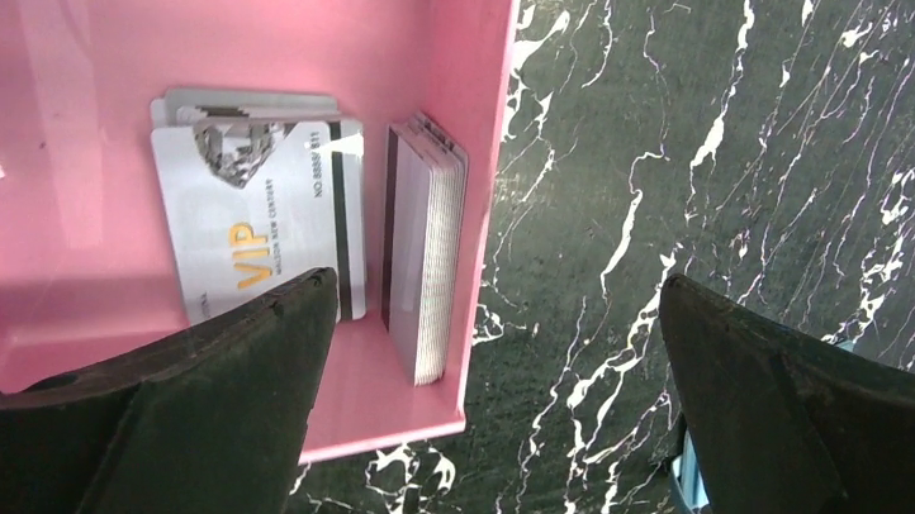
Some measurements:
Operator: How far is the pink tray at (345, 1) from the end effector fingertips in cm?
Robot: 11.1 cm
